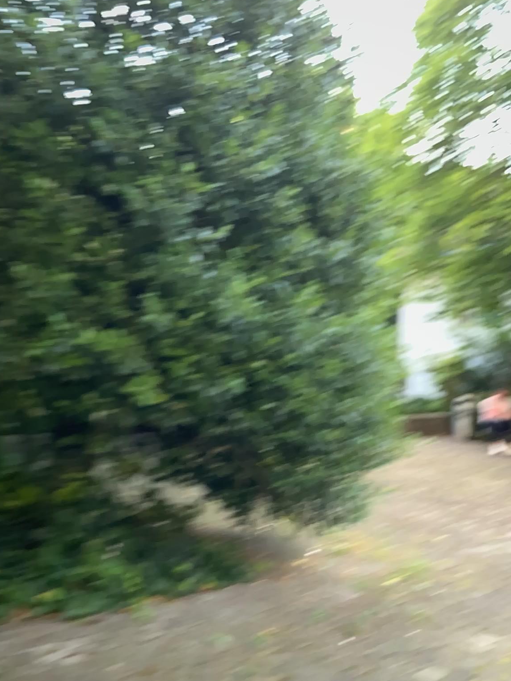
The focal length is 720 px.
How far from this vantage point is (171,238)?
3390 millimetres

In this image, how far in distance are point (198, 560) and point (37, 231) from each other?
2.30 meters

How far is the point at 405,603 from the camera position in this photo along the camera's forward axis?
4.11 meters

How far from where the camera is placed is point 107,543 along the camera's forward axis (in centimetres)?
442

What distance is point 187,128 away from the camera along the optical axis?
132 inches

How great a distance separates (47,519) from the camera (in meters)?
4.28

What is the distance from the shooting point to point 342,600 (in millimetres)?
4120

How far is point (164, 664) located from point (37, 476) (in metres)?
1.61

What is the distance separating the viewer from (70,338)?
11.1 ft

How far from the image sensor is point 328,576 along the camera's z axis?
4.57 m

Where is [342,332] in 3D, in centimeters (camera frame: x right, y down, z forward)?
(48, -5, 401)

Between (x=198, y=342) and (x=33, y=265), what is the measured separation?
0.87 meters

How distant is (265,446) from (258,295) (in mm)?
836

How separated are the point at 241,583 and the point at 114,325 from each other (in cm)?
188

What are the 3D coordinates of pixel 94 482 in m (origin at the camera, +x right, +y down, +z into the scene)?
(-1.00, 0.89, 4.49)

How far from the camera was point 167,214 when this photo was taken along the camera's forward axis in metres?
3.30

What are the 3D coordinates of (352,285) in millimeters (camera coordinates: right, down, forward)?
(580, -331, 4296)

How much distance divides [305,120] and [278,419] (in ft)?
5.30
